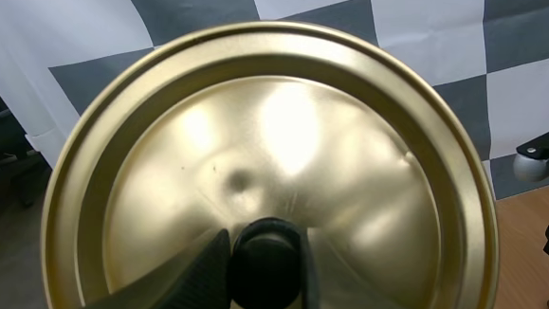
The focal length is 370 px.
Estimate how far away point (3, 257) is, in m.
2.156
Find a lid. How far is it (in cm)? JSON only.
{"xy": [247, 122], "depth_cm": 14.9}
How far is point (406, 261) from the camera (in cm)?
14.5
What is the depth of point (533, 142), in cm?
35.1
